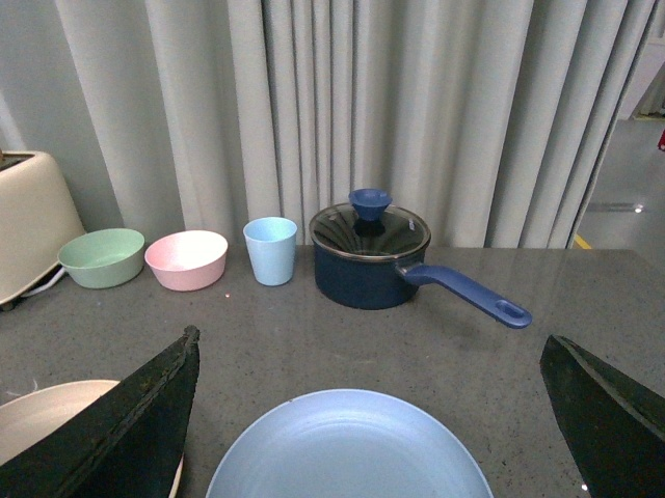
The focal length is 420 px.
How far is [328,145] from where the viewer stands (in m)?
0.64

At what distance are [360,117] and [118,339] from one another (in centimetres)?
44.7

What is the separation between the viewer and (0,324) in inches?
20.99

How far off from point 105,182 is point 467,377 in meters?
0.64

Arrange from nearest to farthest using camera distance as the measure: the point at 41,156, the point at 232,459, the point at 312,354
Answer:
the point at 232,459, the point at 312,354, the point at 41,156

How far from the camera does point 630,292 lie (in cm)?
61.9

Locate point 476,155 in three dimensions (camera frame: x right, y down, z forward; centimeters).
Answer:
(22.4, -15.5, 64.3)

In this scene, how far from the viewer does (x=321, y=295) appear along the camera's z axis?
1.971 ft

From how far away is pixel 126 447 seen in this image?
0.07m

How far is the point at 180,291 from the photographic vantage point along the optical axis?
23.60 inches

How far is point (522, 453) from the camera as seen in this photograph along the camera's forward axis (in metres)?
0.38

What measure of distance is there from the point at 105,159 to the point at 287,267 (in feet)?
1.09

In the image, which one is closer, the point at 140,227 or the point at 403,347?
the point at 403,347

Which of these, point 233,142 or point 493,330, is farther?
point 233,142

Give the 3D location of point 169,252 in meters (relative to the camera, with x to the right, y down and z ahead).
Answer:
(-0.258, -0.002, 0.653)

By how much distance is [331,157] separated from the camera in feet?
2.14

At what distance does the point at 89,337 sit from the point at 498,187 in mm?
648

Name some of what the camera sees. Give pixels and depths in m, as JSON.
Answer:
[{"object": "light blue plate", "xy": [348, 447], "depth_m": 0.375}]
